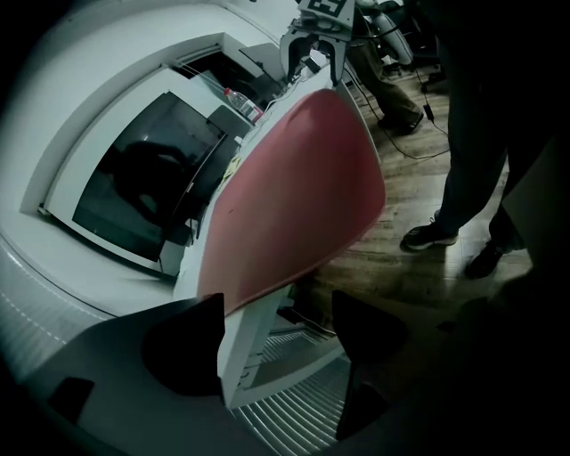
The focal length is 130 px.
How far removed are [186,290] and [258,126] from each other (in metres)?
0.683

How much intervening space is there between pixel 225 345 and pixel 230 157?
80.1 centimetres

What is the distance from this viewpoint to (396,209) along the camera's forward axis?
679 millimetres

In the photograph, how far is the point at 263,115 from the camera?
471mm

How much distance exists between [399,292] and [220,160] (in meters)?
1.172

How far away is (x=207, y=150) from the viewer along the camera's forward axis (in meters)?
0.483

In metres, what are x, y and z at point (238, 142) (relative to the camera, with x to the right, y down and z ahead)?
(-0.276, -0.502, 0.687)

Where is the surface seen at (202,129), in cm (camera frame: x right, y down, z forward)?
(-35.8, -42.8, 44.8)

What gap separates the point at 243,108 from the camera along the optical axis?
17.13 inches

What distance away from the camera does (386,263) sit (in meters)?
0.641

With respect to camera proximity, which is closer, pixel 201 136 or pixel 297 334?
pixel 201 136

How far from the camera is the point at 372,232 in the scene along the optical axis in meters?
0.756

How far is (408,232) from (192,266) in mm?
973

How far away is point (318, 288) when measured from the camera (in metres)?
0.876

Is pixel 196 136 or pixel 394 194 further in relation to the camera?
pixel 394 194

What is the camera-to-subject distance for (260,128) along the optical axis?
20.07 inches

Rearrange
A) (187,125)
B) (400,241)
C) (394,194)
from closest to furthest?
(187,125), (400,241), (394,194)
